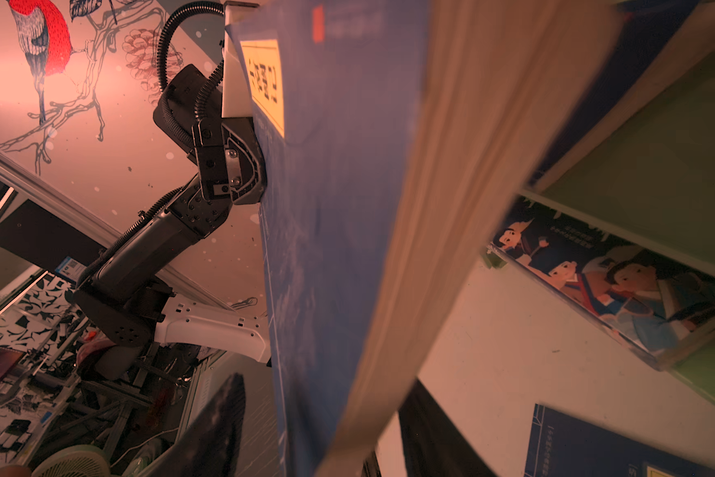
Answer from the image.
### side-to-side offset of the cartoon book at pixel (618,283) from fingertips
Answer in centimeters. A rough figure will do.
24 to the right

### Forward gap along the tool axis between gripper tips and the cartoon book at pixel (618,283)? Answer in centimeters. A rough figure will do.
12

